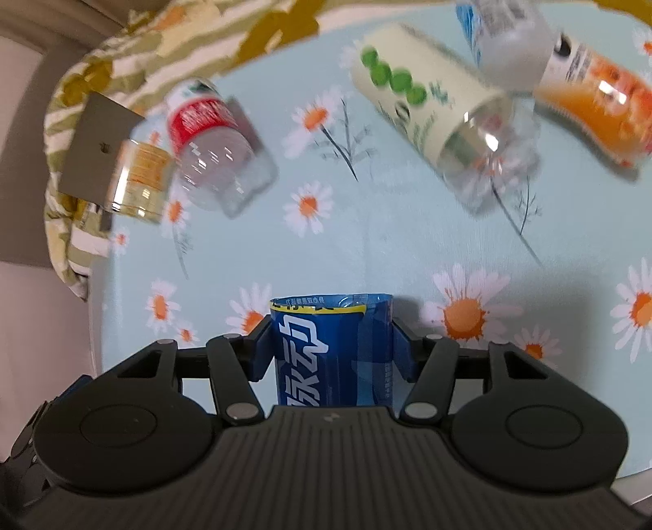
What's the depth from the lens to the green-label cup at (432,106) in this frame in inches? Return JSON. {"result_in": 5.1}
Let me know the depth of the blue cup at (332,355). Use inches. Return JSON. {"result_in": 4.3}
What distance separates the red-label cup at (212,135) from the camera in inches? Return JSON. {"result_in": 8.0}
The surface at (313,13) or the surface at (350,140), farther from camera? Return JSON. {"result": "surface at (313,13)"}
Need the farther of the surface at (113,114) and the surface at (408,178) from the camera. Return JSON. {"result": "surface at (113,114)"}
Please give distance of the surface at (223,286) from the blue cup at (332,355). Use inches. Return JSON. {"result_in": 6.5}
